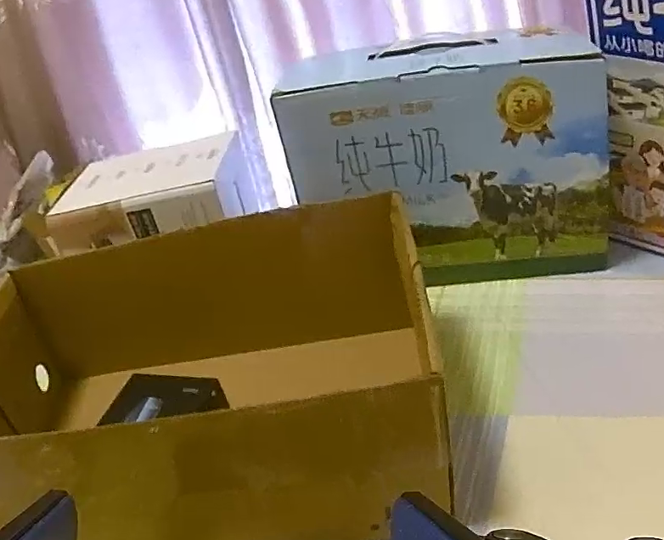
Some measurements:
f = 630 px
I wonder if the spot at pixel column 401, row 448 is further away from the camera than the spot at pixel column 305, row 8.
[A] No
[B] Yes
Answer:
A
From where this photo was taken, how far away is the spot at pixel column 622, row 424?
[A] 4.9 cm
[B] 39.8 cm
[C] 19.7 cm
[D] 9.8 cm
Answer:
B
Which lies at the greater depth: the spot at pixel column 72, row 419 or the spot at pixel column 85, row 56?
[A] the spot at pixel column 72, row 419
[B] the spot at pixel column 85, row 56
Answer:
B
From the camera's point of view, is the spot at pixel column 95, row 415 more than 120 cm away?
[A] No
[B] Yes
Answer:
A
